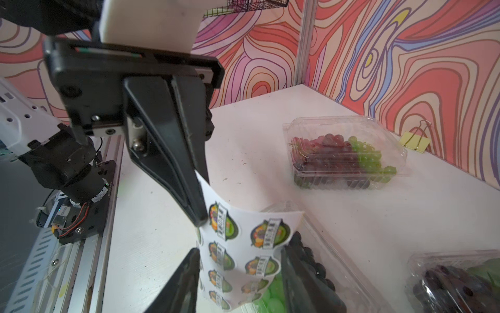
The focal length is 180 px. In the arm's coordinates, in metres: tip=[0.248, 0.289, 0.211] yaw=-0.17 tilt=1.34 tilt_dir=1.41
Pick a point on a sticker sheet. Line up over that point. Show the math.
Sticker sheet: at (242, 238)
Going straight down, the gripper lands at: (242, 256)
Error right in the picture ≈ 0.000 m
Error up in the picture ≈ 0.001 m
Picture right, in the arm's axes = (cos(yaw), sin(yaw)) = (cos(-0.17), sin(-0.17)) = (0.986, -0.169)
Picture up, in the arm's axes = (-sin(yaw), cos(yaw)) = (0.169, 0.986)
Move = error right · picture right + error up · picture up = 0.000 · (0.986, -0.169) + 0.001 · (0.169, 0.986) = (0.000, 0.001) m
Target = tip + move = (0.248, 0.289) + (0.000, 0.001) = (0.248, 0.290) m
Distance to move = √(0.000² + 0.001²) = 0.001 m
Lined up already (within 0.02 m)? 0.001 < 0.02, so yes
